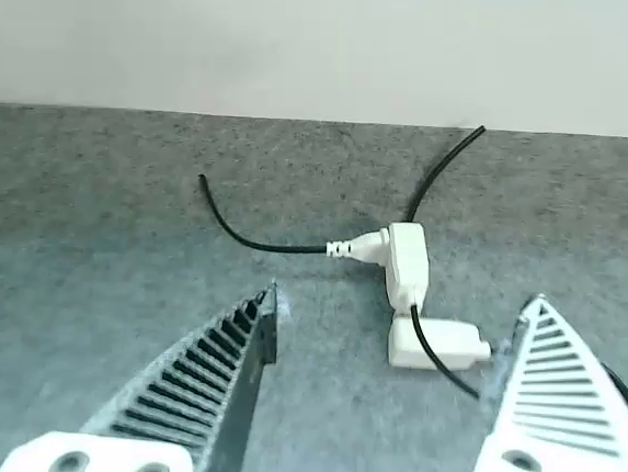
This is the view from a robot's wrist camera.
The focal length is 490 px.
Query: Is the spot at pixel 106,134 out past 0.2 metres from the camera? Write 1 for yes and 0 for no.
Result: 1
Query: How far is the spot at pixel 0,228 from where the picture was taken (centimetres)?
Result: 34.1 centimetres
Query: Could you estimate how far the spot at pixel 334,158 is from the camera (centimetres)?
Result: 37.0 centimetres
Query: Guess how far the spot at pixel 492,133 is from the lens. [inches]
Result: 15.0 inches
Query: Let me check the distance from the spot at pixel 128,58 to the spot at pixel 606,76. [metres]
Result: 0.327 metres
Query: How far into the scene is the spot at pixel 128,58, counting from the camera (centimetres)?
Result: 35.3 centimetres
